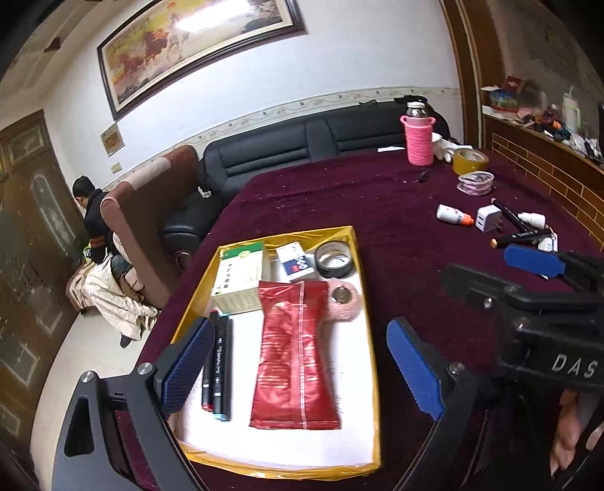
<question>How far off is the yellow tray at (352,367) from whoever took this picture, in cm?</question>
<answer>21.2 cm</answer>
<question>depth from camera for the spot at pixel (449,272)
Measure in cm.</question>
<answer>10.3 cm</answer>
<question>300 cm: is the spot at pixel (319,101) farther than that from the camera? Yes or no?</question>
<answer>No</answer>
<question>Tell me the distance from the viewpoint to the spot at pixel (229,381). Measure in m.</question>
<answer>0.224 m</answer>
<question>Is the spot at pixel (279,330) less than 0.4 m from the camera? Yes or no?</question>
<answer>Yes</answer>
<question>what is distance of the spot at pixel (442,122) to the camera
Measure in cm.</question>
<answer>126.1 cm</answer>
